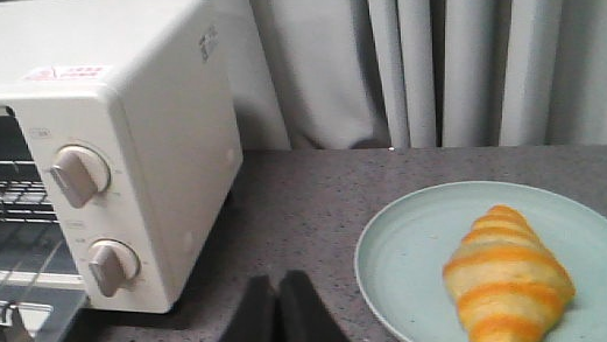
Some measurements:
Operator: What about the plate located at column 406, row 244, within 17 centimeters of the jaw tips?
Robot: no
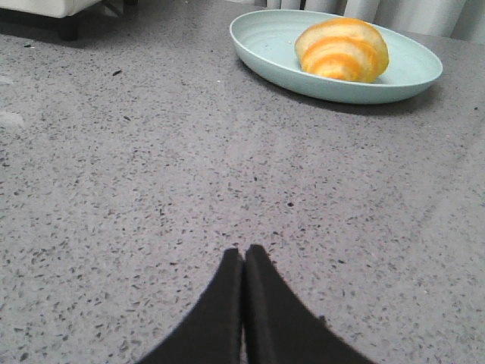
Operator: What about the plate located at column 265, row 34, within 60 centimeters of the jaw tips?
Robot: yes
